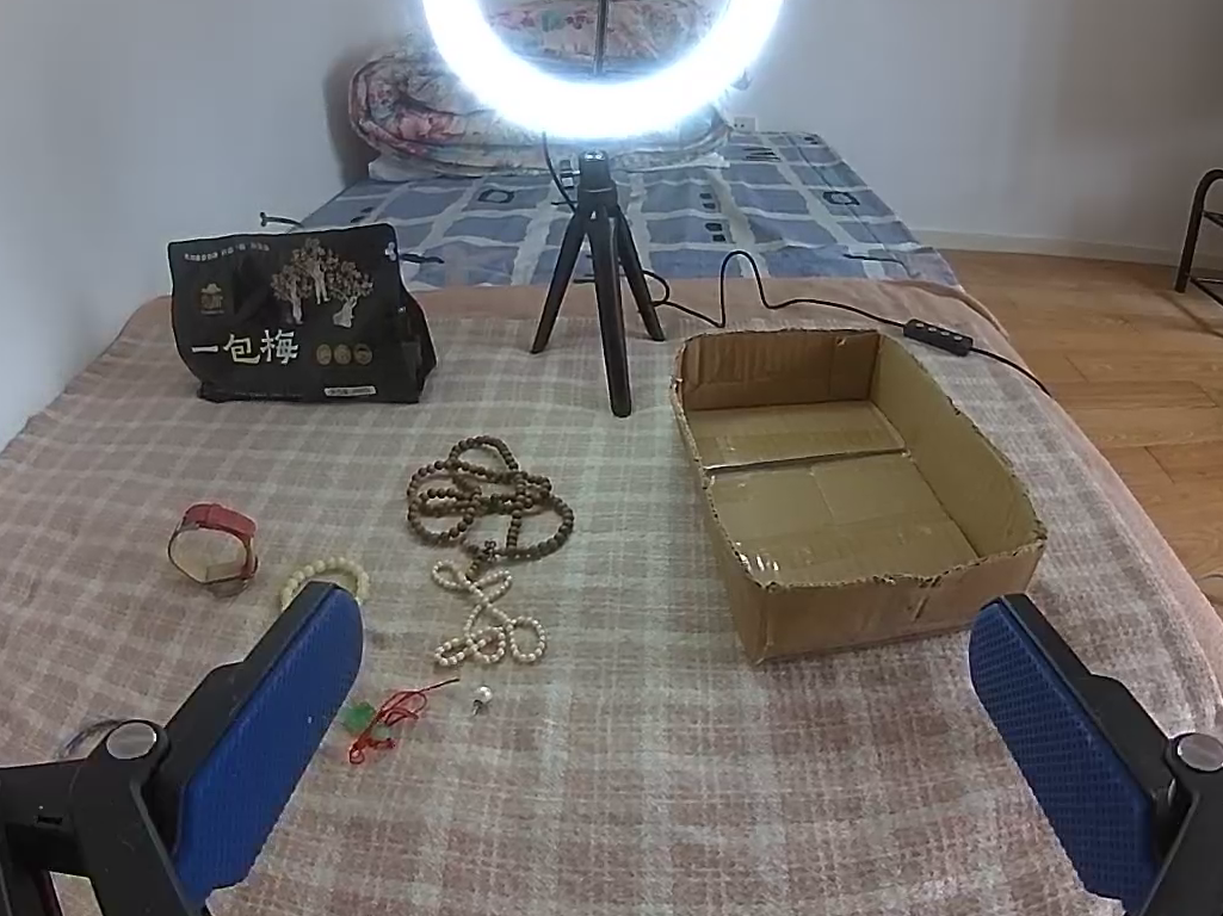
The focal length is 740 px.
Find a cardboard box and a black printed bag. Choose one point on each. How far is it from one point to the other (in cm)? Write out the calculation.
Cardboard box: pixel (863, 512), depth ≈ 45.2 cm
Black printed bag: pixel (306, 313), depth ≈ 56.3 cm
Difference across the image ≈ 44.8 cm
Depth difference = 56.3 - 45.2 = 11.1 cm
Straight-line distance = sqrt(difference across the image^2 + depth difference^2) = sqrt(44.8^2 + 11.1^2) = 46.2 cm
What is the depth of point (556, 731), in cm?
32.0
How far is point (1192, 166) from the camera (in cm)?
173.9
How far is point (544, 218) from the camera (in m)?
1.068
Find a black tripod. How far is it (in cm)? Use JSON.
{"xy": [597, 227], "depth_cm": 57.1}
